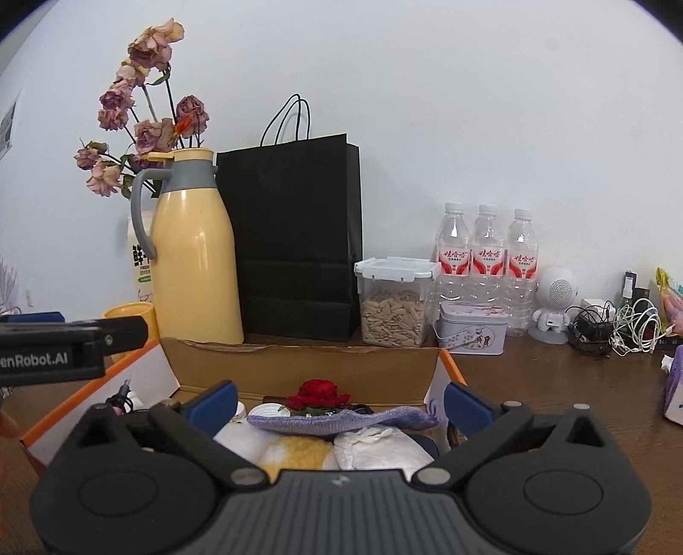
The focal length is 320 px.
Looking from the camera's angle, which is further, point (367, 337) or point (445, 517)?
point (367, 337)

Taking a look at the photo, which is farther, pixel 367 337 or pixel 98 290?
pixel 98 290

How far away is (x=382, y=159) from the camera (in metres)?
0.533

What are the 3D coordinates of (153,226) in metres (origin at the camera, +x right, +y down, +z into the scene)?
(-0.272, -0.118, 0.387)

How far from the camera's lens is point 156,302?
16.77 inches

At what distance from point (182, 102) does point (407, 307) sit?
19.53 inches

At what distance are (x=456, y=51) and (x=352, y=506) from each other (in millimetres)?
686

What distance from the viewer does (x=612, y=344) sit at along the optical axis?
42.6cm

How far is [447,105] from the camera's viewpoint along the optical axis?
0.473 metres

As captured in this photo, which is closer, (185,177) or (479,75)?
(185,177)

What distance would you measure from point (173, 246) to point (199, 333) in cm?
13.1

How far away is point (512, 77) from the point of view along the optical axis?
420 millimetres

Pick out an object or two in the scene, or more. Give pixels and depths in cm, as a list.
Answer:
- box (299, 366): 33.0 cm

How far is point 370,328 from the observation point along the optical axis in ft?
1.616

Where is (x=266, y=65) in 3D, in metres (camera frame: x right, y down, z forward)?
(-0.161, -0.513, 0.515)

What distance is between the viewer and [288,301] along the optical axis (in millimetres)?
525

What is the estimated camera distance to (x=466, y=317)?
1.463 feet

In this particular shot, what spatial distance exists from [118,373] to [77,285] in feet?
3.046
